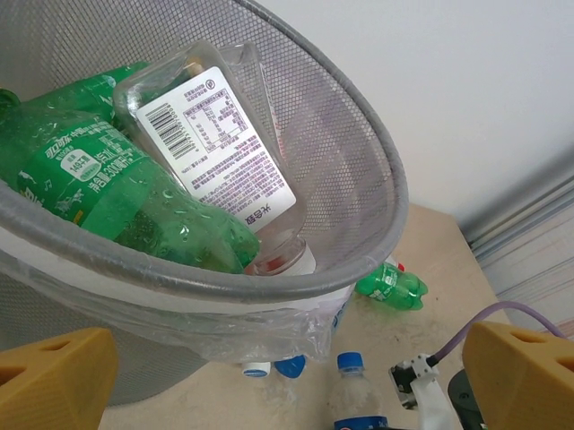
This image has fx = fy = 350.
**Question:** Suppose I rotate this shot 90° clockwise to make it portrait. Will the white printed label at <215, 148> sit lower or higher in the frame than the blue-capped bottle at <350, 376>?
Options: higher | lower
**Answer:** higher

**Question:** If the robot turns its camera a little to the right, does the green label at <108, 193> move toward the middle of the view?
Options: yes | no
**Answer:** no

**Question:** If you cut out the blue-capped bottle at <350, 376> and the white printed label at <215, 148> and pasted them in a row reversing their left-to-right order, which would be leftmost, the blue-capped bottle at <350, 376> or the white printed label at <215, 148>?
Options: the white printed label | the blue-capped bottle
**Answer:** the blue-capped bottle

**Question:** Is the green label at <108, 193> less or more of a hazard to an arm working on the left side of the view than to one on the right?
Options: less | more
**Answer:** more

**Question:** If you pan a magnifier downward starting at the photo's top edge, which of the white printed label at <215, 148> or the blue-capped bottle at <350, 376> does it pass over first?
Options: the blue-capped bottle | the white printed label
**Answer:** the white printed label

